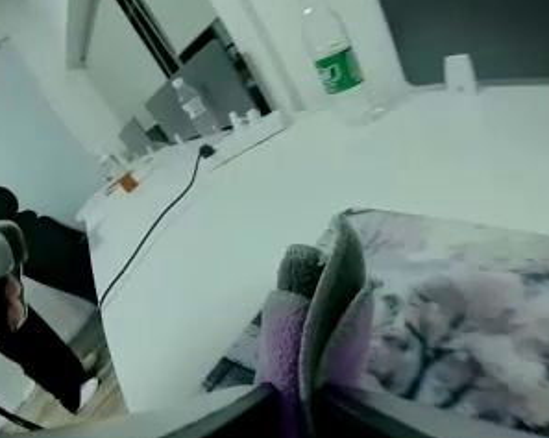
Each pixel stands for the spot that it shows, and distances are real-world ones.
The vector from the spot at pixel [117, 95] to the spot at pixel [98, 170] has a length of 706 millimetres.
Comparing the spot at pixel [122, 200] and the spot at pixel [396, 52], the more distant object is the spot at pixel [122, 200].
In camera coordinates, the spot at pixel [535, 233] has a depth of 151 millimetres.
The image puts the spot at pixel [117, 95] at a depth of 2046 millimetres.
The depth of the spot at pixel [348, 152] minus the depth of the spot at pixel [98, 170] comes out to -1969 millimetres.
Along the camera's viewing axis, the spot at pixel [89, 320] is 2342 millimetres out.
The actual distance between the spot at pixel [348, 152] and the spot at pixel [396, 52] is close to 191 millimetres.
